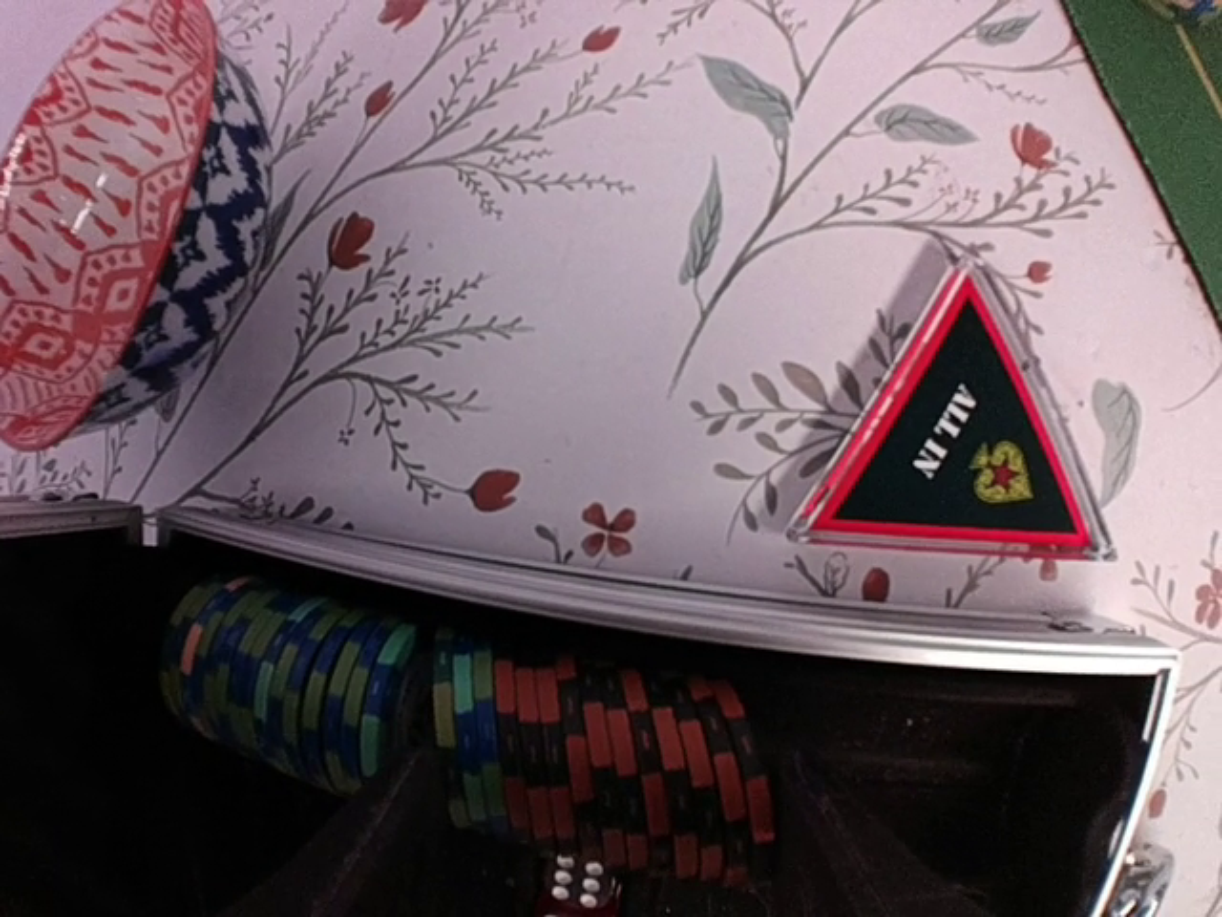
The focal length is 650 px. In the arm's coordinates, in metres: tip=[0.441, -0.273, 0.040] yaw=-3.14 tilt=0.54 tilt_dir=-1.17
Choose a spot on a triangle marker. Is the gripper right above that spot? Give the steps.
Triangle marker: pixel (957, 459)
Where the gripper would land: (607, 778)
Offset right in the picture ≈ 0.062 m
Offset up in the picture ≈ 0.051 m
Picture right, in the arm's axes = (cos(yaw), sin(yaw)) = (cos(-3.14), sin(-3.14)) = (-1.000, -0.002)
Picture up, in the arm's axes = (-sin(yaw), cos(yaw)) = (0.002, -1.000)
Move = offset right × picture right + offset up × picture up = 0.062 × (-1.000, -0.002) + 0.051 × (0.002, -1.000) = (-0.062, -0.051) m
Goal = tip + move = (0.441, -0.273) + (-0.062, -0.051) = (0.379, -0.324) m
Distance to move = √((-0.062)² + (-0.051)²) = 0.080 m
Lined up (within 0.02 m)? 0.080 ≥ 0.02, so no
